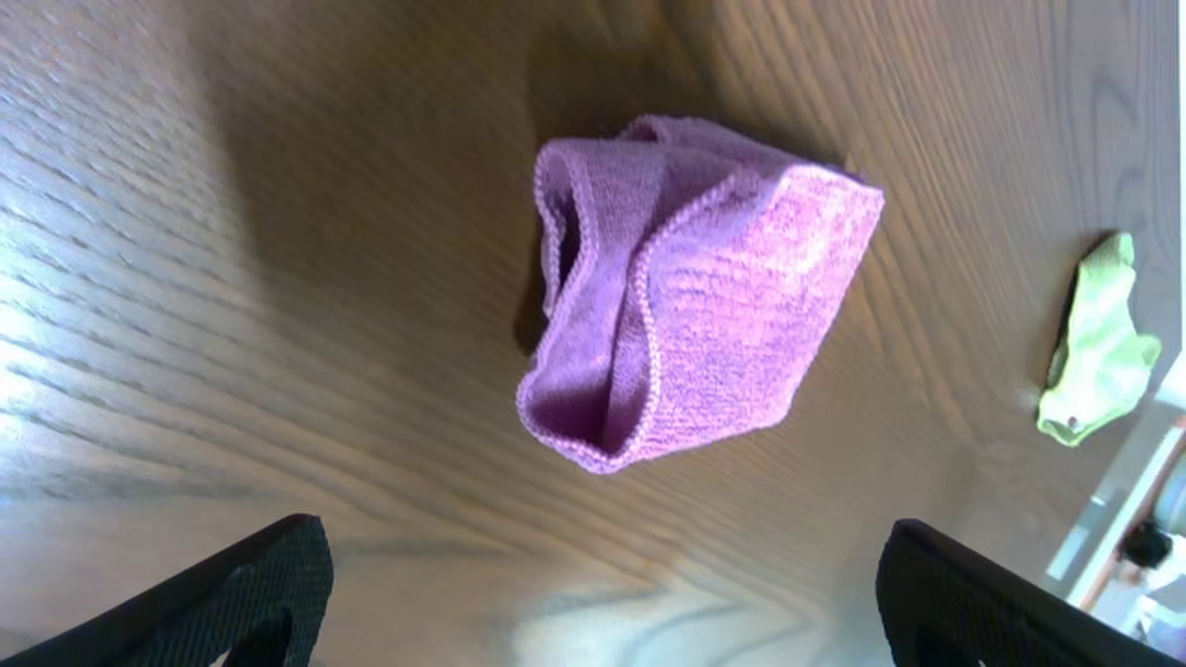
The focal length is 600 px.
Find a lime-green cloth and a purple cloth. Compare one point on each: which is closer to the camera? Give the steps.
Lime-green cloth: pixel (1105, 354), depth ≈ 55.3 cm
Purple cloth: pixel (706, 232), depth ≈ 17.6 cm
Compare the depths: 17.6 < 55.3
Closer: purple cloth
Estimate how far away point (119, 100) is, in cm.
13.5
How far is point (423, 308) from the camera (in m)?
0.192
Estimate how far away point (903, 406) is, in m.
0.411
